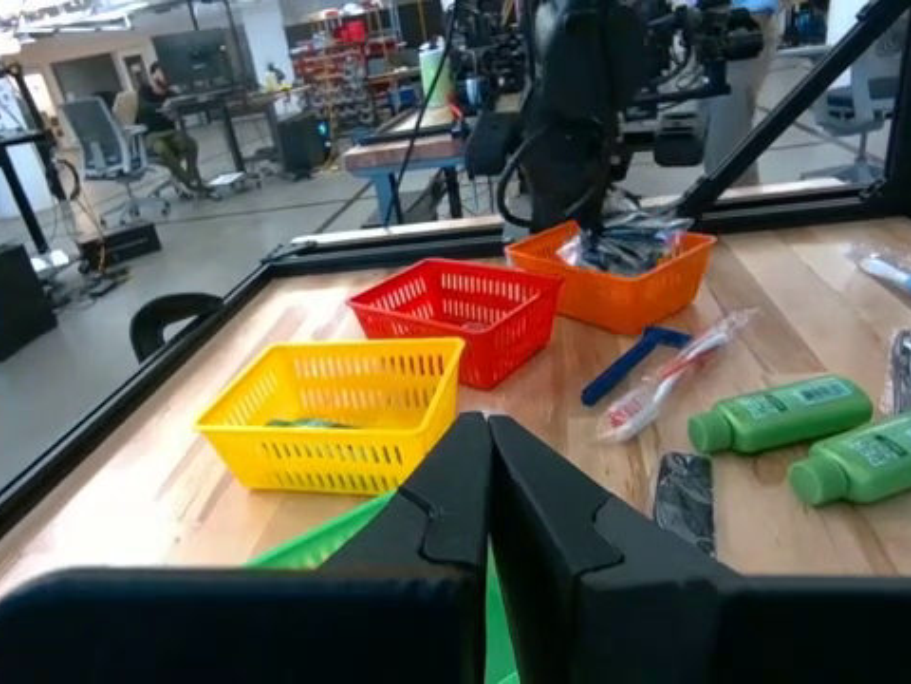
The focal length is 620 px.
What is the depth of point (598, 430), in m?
0.394
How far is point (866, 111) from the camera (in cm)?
274.9
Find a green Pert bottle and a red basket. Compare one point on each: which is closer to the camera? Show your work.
Green Pert bottle: at (790, 415), depth ≈ 34.3 cm
Red basket: at (477, 303), depth ≈ 55.5 cm
Depths: 34.3 < 55.5
Answer: green Pert bottle
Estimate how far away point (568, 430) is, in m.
0.401
